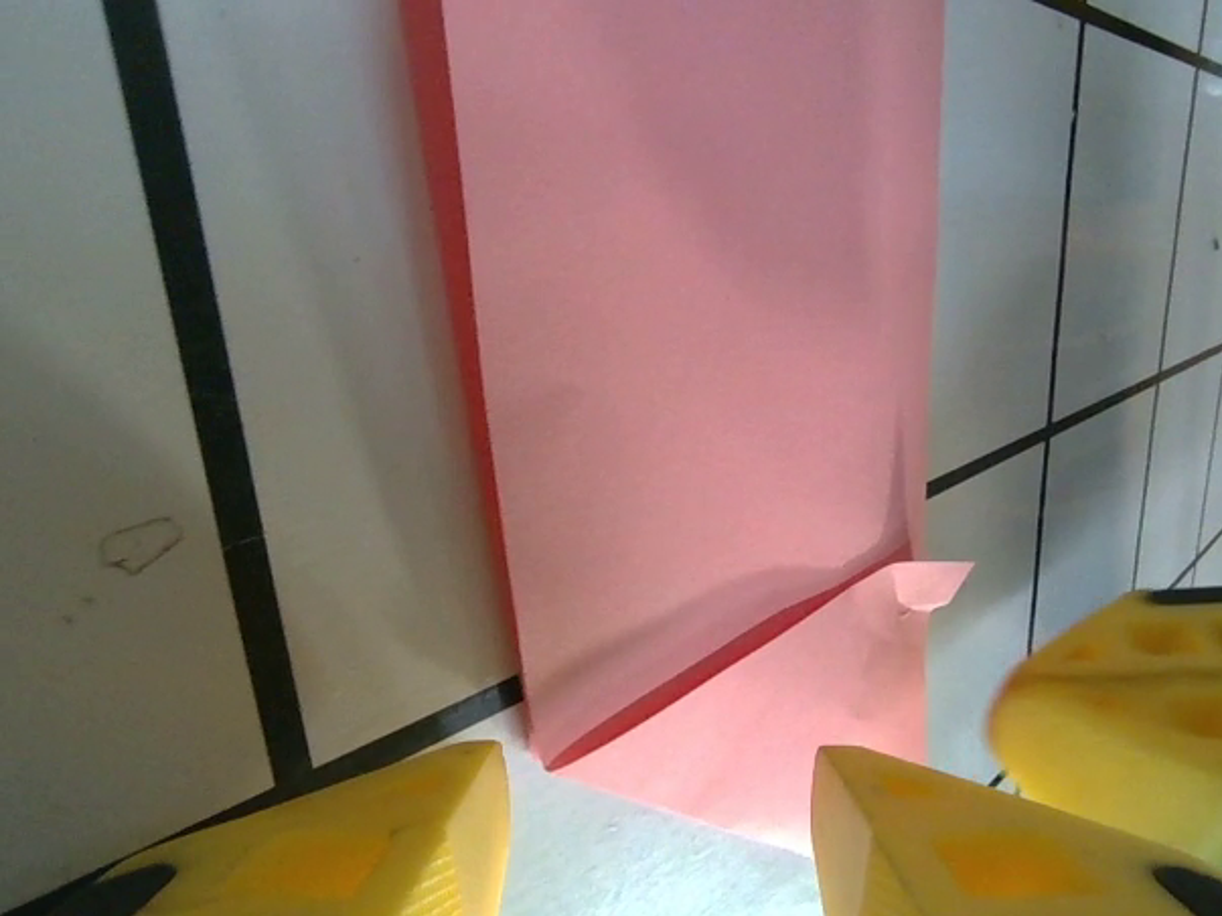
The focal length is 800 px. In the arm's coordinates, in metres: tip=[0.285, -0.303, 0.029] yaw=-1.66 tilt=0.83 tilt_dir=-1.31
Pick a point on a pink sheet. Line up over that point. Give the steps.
Pink sheet: at (685, 191)
Where the gripper would land: (554, 727)
Gap right in the picture ≈ 0.023 m
Gap up in the picture ≈ 0.070 m
Picture right, in the arm's axes = (cos(yaw), sin(yaw)) = (cos(-1.66), sin(-1.66)) = (-0.089, -0.996)
Picture up, in the arm's axes = (-sin(yaw), cos(yaw)) = (0.996, -0.089)
Move = gap right · picture right + gap up · picture up = 0.023 · (-0.089, -0.996) + 0.070 · (0.996, -0.089) = (0.068, -0.029) m
Goal = tip + move = (0.285, -0.303) + (0.068, -0.029) = (0.353, -0.332) m
Length of the move = √(0.068² + (-0.029)²) = 0.074 m
Lined up before moving (within 0.02 m)? 0.074 ≥ 0.02, so no
